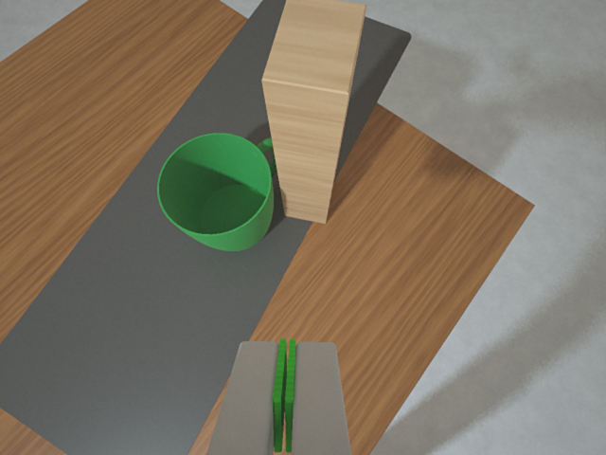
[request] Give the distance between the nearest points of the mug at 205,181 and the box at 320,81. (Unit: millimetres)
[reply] approximately 6 millimetres
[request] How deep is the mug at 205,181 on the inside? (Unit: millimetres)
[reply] approximately 82 millimetres
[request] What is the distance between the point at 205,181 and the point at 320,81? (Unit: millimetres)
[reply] approximately 206 millimetres
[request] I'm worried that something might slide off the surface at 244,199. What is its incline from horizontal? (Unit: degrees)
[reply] approximately 0 deg
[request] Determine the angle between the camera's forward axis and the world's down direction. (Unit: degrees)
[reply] approximately 18 deg
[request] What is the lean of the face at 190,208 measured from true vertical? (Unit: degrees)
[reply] approximately 9 deg
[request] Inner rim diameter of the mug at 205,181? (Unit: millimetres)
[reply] approximately 91 millimetres
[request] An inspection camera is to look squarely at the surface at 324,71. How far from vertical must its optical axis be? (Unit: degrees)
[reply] approximately 0 deg
